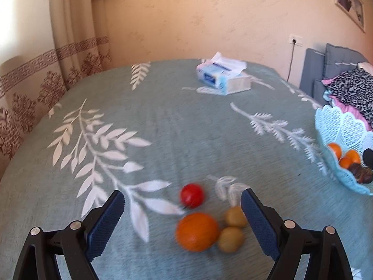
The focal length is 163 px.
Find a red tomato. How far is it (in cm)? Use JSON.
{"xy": [192, 196], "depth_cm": 16.3}
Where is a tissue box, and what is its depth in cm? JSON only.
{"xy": [222, 76], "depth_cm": 34.2}
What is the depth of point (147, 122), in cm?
28.8
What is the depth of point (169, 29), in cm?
87.8
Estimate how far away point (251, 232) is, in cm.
14.3
